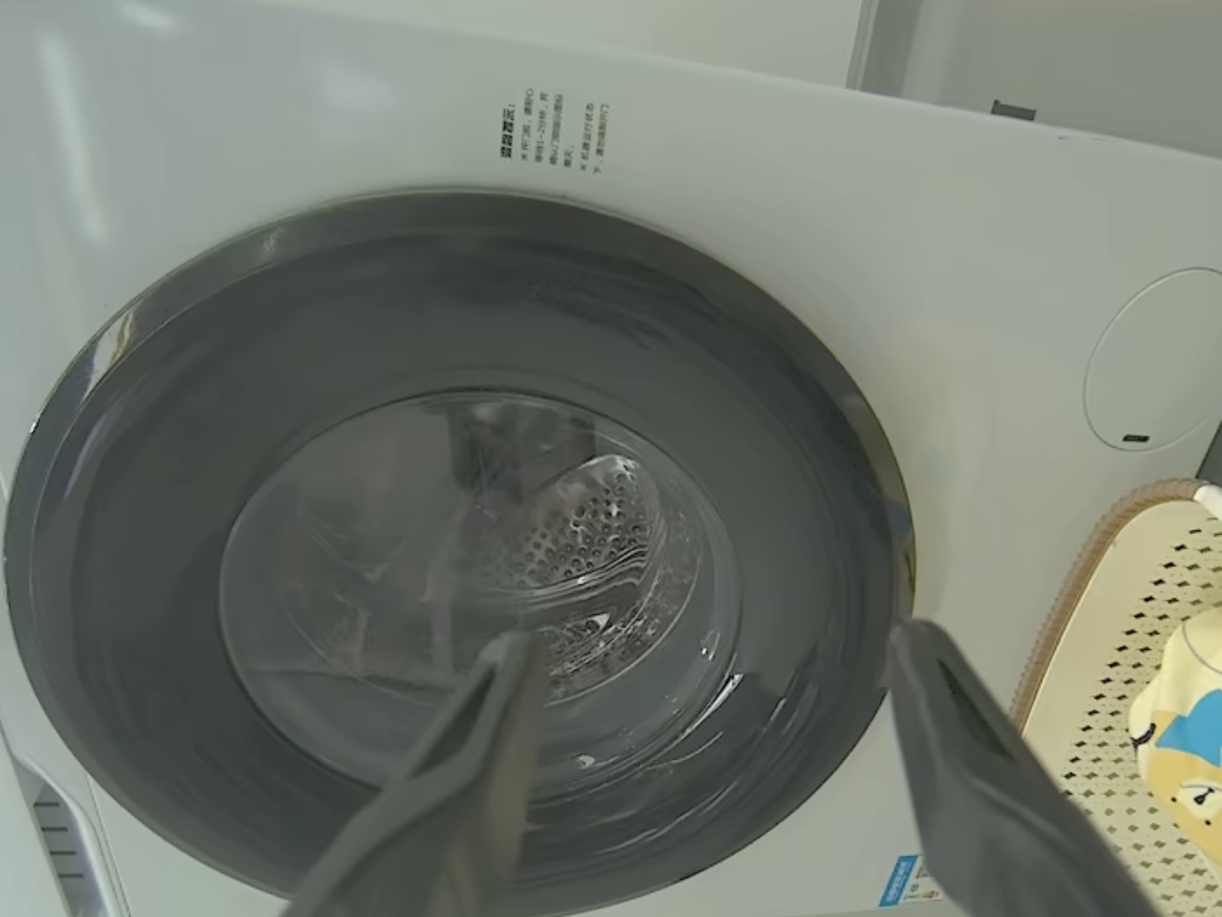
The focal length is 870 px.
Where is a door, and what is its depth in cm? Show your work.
Position in the image: (133, 527)
Endpoints: (12, 498), (903, 606)
Size in the image = √((903 - 12)² + (606 - 498)²) = 898 px
Actual size ≈ 45.8 cm
Depth = focal length × actual size / size in the image = 870 × 45.8 / 898 = 44.4 cm
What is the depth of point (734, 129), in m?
0.40
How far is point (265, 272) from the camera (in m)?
0.36
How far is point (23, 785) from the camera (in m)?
0.50
